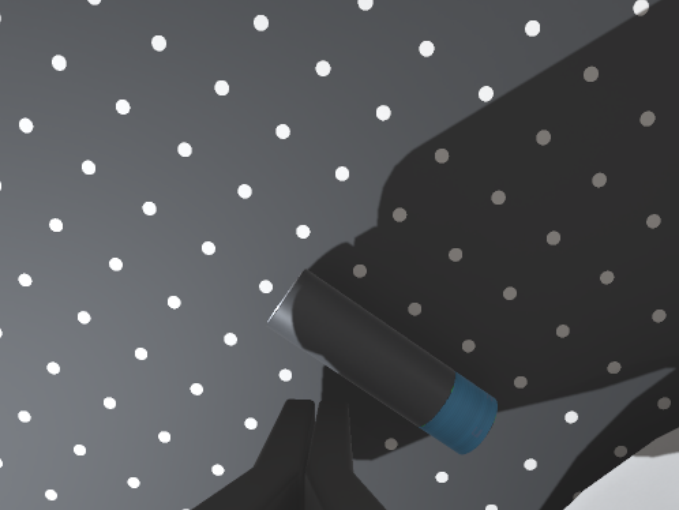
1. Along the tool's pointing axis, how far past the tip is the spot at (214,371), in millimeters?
Roughly 9 mm.
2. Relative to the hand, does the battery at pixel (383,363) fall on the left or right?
Right.
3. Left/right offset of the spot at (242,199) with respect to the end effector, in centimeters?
1.6 cm to the left.
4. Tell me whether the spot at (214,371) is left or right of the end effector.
Left.
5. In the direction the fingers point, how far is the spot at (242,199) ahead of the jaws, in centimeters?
Roughly 1.1 cm.
